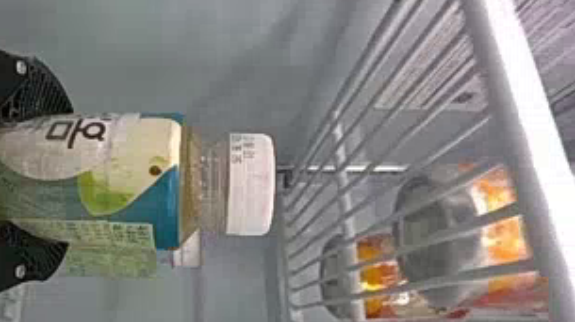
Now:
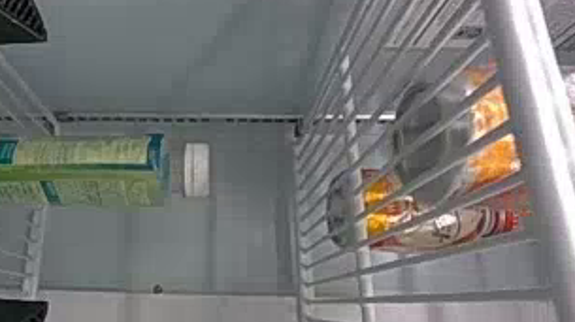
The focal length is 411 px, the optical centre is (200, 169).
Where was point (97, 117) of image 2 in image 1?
hidden
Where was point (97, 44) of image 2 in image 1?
[82, 102]
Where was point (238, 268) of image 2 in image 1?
out of view
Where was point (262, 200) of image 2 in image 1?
[252, 252]
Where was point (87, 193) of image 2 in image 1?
[70, 265]
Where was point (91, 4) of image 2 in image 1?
[77, 68]
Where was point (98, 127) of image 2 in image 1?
hidden
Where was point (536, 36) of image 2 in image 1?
[558, 178]
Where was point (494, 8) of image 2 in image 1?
[512, 141]
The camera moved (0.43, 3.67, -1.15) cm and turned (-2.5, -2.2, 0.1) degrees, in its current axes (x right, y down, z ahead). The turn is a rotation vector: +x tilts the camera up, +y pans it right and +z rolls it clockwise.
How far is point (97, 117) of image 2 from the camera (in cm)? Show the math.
In image 1: hidden, so can't triangulate
Estimated depth ≈ 46.8 cm
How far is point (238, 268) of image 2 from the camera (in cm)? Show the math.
In image 1: out of view, so can't triangulate
Estimated depth ≈ 45.0 cm
